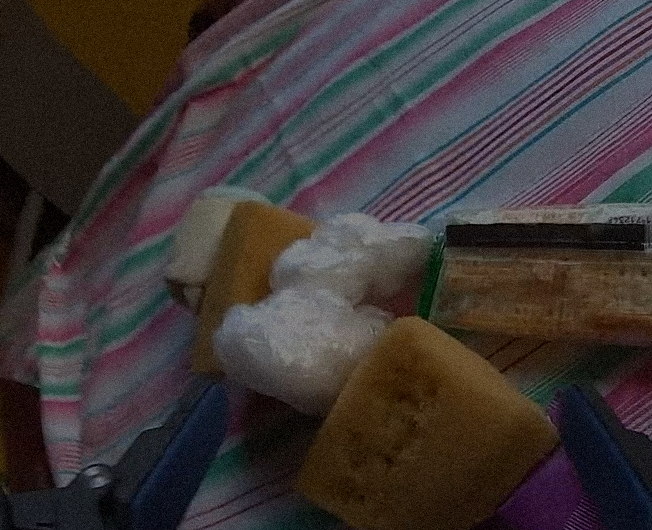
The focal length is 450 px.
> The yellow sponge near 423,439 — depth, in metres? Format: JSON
{"value_m": 0.118}
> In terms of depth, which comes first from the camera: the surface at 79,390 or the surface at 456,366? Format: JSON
{"value": "surface at 456,366"}
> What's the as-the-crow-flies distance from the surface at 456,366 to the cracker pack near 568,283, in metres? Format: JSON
{"value_m": 0.049}
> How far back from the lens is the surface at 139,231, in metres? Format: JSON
{"value_m": 0.335}
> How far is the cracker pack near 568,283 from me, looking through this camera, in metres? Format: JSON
{"value_m": 0.130}
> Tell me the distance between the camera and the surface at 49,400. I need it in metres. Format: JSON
{"value_m": 0.343}
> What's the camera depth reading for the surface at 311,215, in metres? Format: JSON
{"value_m": 0.245}
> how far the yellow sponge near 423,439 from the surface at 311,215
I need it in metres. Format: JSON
{"value_m": 0.153}
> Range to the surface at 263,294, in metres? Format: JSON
{"value_m": 0.175}
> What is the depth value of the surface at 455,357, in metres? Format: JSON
{"value_m": 0.122}
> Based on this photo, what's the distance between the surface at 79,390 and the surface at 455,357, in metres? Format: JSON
{"value_m": 0.367}
